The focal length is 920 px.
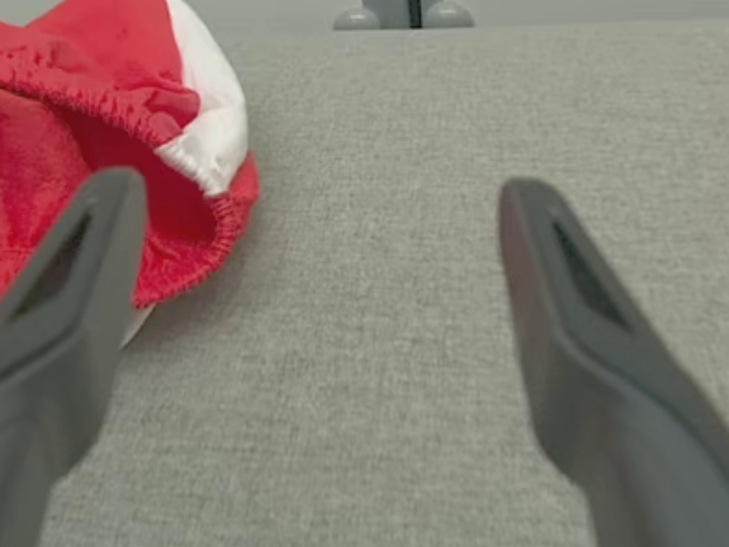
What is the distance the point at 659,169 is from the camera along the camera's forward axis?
11.26 inches

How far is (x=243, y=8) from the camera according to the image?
2.298 feet

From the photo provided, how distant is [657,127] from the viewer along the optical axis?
0.307m

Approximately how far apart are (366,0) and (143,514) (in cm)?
54.8

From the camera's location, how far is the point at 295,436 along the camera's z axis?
0.716 feet

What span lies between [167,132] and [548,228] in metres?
0.156

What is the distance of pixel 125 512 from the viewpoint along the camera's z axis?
0.683ft

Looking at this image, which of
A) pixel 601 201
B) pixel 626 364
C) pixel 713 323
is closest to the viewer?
pixel 626 364

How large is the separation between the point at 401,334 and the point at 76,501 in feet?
0.289

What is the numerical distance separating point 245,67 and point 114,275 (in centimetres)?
30.2

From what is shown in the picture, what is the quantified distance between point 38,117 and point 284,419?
0.096m

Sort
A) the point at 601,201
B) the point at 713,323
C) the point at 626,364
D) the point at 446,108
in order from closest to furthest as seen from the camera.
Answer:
the point at 626,364, the point at 713,323, the point at 601,201, the point at 446,108

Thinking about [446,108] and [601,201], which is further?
[446,108]

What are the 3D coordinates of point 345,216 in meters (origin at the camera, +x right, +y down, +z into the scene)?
(-0.006, -0.018, 0.280)

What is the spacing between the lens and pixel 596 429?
81 millimetres

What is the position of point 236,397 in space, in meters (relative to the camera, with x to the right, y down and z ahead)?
(-0.032, 0.030, 0.228)

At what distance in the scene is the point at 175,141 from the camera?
23.3 cm

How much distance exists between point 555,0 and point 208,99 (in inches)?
18.10

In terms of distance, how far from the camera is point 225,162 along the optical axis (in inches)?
10.06

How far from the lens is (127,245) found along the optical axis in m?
0.096

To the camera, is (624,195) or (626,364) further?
(624,195)

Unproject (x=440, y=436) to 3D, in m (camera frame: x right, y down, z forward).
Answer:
(0.017, 0.037, 0.215)
